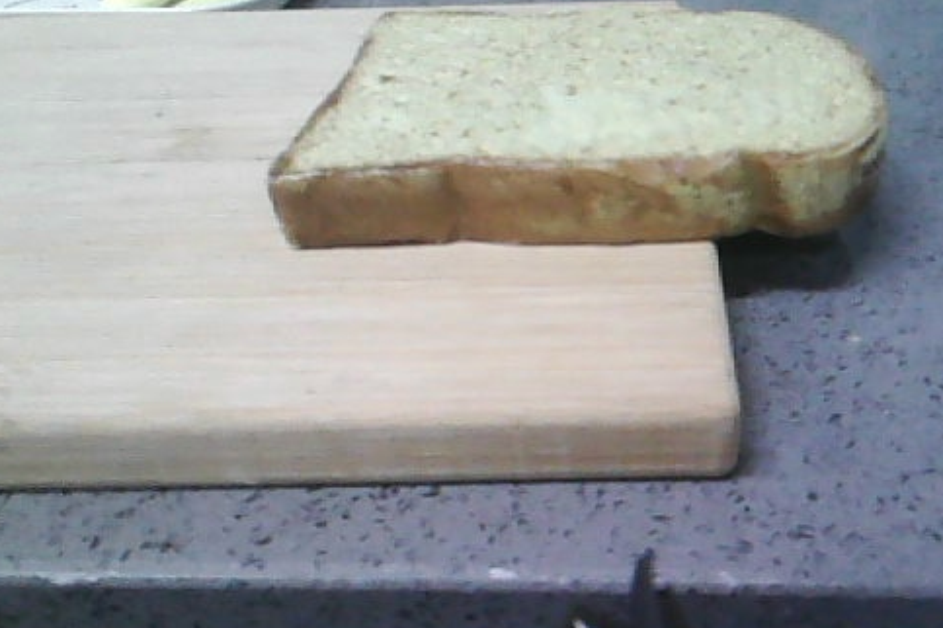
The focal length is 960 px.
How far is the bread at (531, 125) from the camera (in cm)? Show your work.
True span ≈ 13.9 cm
Endpoints: (300, 128), (884, 121)
Span in pixels = √((884 - 300)² + (128 - 121)²) = 584 px
Distance = focal length · true span / span in pixels = 960 · 13.9 / 584 = 22.8 cm
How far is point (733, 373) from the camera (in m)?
0.187
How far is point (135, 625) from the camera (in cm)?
17.6
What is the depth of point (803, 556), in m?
0.170
